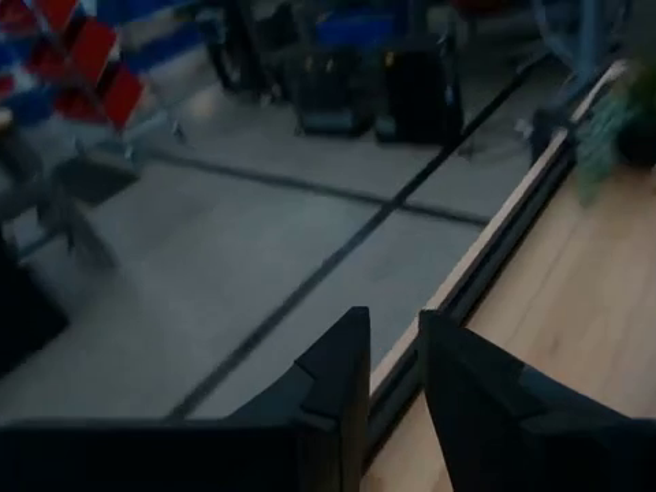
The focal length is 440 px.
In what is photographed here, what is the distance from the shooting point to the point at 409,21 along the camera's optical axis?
9.446 feet

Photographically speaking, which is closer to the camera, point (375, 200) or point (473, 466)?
point (473, 466)

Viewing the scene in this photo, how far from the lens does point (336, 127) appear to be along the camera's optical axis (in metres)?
2.821

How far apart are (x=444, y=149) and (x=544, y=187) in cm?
203.9

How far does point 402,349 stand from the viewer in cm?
31.9

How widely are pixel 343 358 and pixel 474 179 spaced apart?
83.81 inches

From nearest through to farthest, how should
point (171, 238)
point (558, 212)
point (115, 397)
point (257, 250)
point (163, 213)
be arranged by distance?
point (558, 212), point (115, 397), point (257, 250), point (171, 238), point (163, 213)

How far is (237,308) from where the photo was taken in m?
1.817

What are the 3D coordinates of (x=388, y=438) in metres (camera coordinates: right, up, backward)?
(0.040, -0.127, -0.288)

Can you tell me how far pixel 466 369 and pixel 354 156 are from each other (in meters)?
2.566

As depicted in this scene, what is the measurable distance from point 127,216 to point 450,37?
215.4cm

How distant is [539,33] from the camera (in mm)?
2914

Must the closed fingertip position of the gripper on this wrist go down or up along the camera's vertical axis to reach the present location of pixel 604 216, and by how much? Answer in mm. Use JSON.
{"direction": "up", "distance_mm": 47}

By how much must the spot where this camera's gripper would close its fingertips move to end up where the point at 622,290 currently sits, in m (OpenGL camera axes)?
(0.207, -0.014, -0.212)

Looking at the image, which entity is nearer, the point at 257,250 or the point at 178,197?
the point at 257,250

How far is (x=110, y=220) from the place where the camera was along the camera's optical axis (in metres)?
2.864

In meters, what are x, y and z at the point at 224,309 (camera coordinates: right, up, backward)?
(-0.420, -0.260, -1.834)

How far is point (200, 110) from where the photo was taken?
4218 mm

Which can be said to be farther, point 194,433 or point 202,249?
point 202,249

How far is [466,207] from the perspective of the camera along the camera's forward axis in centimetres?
191.6

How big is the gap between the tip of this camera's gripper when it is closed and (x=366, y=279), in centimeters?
162.2

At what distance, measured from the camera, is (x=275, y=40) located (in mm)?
3428

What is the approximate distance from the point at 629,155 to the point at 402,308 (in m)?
1.161

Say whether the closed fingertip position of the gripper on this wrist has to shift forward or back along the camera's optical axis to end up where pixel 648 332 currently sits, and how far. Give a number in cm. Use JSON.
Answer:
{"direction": "forward", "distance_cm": 17.9}

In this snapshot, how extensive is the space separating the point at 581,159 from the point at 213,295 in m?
1.697

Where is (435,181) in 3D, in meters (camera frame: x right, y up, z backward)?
(0.527, 0.318, -2.147)

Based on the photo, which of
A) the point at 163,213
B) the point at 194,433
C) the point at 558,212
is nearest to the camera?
the point at 194,433
